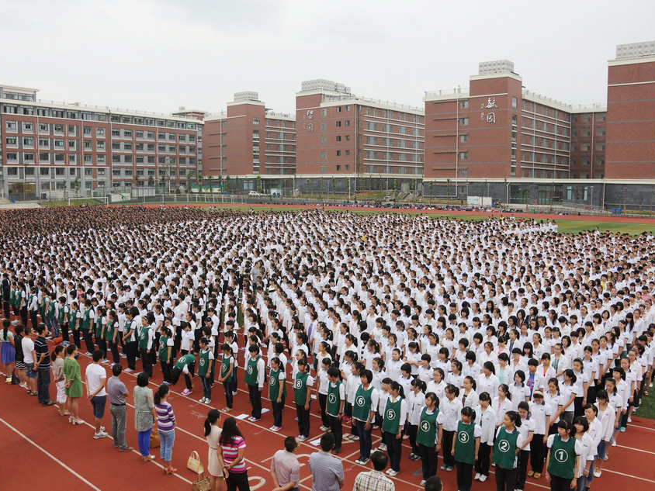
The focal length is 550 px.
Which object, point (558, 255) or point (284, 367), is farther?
point (558, 255)

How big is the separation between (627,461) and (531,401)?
6.22 feet

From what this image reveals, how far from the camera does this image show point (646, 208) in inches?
2160

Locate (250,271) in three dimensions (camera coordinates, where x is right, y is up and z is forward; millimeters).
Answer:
(-2762, -915, 19479)

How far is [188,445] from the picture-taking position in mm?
9057

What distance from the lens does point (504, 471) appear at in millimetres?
7265

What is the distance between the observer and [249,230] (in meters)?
29.0

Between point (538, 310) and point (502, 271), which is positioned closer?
point (538, 310)

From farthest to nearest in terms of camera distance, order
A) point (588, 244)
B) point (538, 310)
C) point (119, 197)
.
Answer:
point (119, 197), point (588, 244), point (538, 310)

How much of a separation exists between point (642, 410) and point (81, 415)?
10.6 meters

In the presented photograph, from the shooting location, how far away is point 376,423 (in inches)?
377

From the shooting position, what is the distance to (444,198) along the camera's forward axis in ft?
224

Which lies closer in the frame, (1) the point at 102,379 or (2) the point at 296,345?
(1) the point at 102,379

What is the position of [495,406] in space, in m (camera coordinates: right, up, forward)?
(2.38, -2.29, 7.82)

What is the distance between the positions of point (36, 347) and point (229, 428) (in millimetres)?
5951

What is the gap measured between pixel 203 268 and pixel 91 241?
369 inches

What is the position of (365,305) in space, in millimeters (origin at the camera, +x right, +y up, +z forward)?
(963, -1504, 13805)

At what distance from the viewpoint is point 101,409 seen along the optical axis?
901 cm

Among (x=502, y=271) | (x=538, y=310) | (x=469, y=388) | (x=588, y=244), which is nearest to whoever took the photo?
(x=469, y=388)

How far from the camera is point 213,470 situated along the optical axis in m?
6.83

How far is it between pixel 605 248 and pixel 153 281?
17.7 m

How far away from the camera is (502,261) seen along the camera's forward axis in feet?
62.5

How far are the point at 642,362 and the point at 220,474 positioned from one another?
7.56 meters
